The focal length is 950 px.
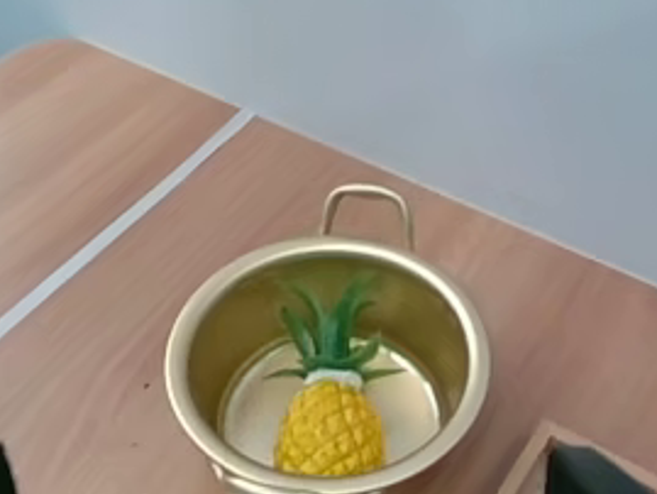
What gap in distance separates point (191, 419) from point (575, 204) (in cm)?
29.0

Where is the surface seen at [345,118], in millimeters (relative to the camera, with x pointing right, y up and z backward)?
(13, 93, -690)

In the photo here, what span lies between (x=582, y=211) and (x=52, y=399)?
1.140 feet

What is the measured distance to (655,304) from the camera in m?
0.602

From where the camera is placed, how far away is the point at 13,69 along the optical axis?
2.623ft

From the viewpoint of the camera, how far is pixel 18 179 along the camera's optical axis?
27.68 inches

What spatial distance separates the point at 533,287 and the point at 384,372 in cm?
13.1

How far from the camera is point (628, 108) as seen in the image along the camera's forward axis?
1.766 feet

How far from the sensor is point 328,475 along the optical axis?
1.451 feet

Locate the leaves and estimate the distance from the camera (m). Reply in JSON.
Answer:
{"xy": [328, 326], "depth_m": 0.534}

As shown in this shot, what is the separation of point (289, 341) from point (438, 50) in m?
0.204

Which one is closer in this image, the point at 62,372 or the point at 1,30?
the point at 62,372

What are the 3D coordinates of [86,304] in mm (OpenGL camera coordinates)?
(-153, -36, -619)

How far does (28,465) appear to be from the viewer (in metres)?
0.536

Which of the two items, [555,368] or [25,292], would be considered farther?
[25,292]

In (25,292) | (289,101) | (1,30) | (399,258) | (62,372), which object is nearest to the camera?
(399,258)

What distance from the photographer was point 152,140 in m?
0.730

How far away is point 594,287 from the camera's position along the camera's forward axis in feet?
2.013
